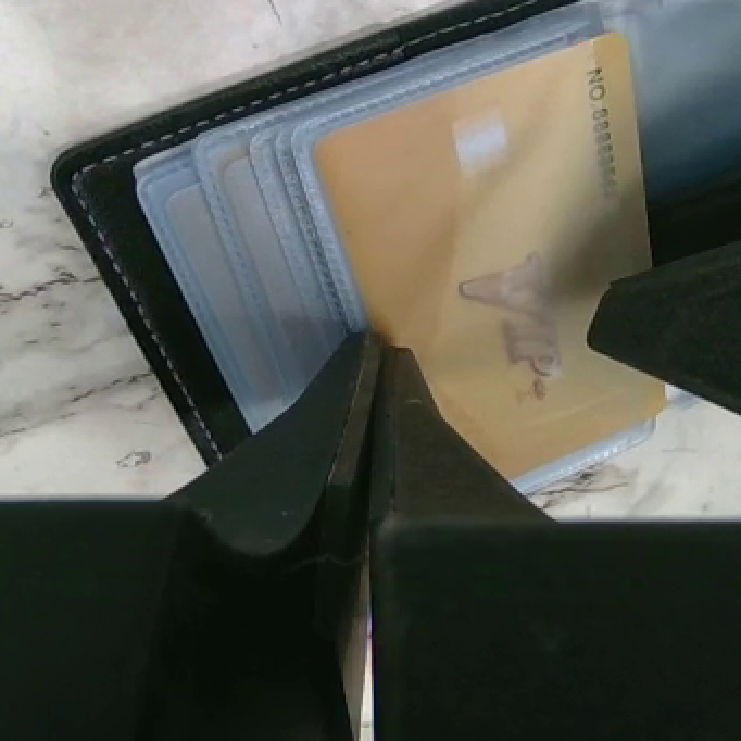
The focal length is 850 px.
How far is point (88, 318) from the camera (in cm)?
14.6
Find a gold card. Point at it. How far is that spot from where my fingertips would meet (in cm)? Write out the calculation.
Where the fingertips would meet: pixel (373, 368), depth ≈ 14.9 cm
Gold card: pixel (487, 201), depth ≈ 14.5 cm
Ahead = object depth - fingertip depth = 14.5 - 14.9 = -0.4 cm
Right of the fingertips ≈ 2.0 cm
Down from the fingertips ≈ -2.9 cm
Distance = sqrt(ahead^2 + right^2 + down^2) = sqrt((-0.4)^2 + 2.0^2 + (-2.9)^2) = 3.5 cm
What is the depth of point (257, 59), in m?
0.134
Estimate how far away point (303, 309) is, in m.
0.147
